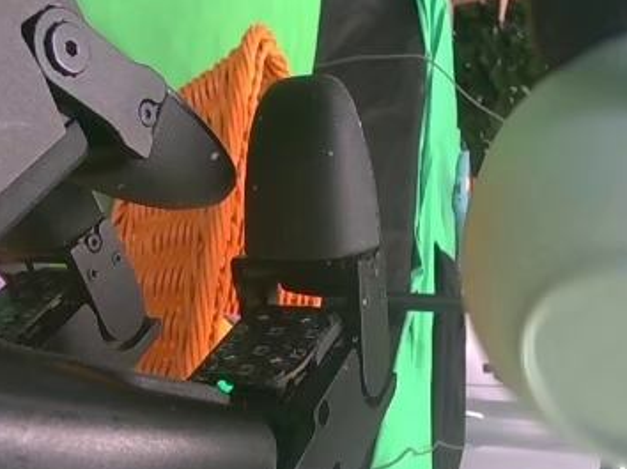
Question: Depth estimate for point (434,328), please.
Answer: Approximately 118.9 centimeters.

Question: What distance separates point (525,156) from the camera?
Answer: Roughly 28.2 centimeters from the viewpoint.

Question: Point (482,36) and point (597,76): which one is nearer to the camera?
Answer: It looks like point (597,76) is nearer.

